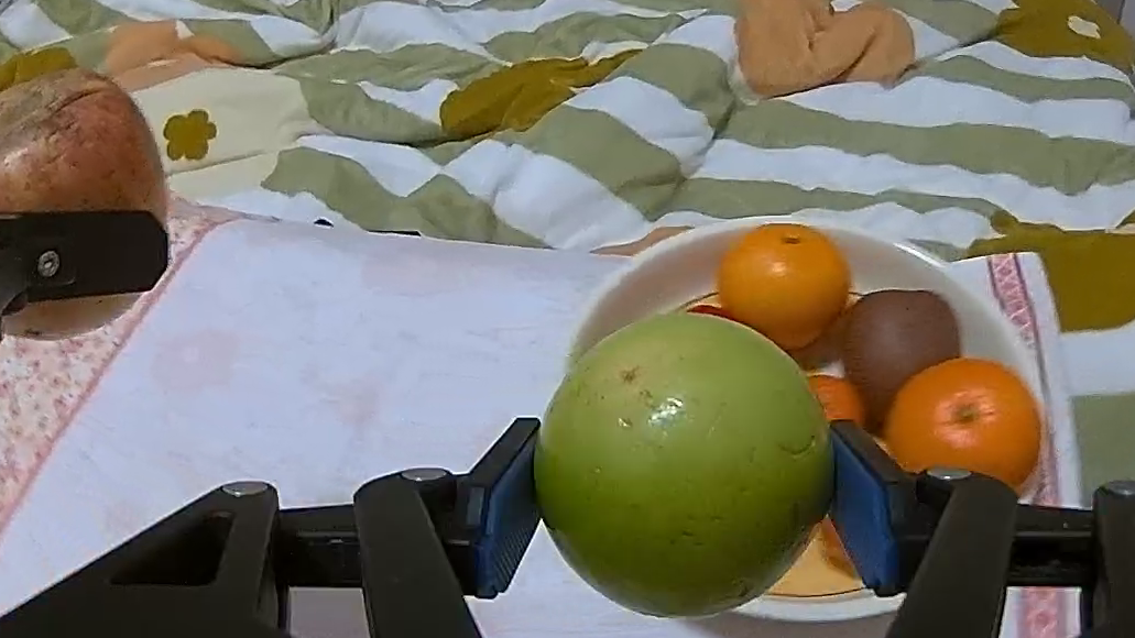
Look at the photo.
Prompt: Ignore everything else; how wide is the round green fruit at x=683, y=460 (centimeters)? Digits only.
Response: 4.3

Prompt: Between the white bowl at x=677, y=272 and the kiwi at x=897, y=331, what's closest to the camera?
Response: kiwi

